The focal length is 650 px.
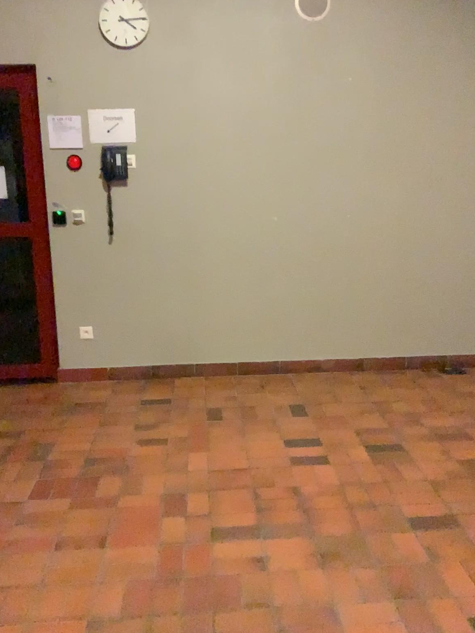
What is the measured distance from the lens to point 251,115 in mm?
4215

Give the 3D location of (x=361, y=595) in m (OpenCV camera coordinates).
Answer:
(0.42, 0.95, 2.27)

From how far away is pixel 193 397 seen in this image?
13.7ft

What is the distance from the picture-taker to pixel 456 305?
4.59 meters

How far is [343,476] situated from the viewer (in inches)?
122

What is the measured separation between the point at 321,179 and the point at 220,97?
860 mm

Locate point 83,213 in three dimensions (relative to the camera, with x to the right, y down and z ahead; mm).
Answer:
(-1023, -684, 4295)

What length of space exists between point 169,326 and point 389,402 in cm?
156

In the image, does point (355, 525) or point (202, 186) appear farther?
point (202, 186)

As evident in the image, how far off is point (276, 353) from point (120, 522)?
2.12 metres

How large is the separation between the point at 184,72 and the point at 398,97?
1.41m

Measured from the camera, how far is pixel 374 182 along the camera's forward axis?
14.3 ft

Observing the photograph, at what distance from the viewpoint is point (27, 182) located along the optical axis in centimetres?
426

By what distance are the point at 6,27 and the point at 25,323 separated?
1.97 meters

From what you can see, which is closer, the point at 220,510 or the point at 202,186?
the point at 220,510

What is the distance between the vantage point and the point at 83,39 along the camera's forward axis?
4040 mm

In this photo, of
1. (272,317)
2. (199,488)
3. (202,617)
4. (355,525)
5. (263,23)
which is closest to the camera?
(202,617)

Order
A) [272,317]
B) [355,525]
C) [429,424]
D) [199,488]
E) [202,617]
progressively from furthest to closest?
[272,317] > [429,424] > [199,488] > [355,525] > [202,617]

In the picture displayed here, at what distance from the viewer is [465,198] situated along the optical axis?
4416 millimetres

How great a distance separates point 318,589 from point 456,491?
947mm

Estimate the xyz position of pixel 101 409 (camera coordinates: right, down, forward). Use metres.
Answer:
(-0.83, 0.56, 3.99)

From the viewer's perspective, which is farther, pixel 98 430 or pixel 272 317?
pixel 272 317

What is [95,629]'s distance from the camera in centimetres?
213
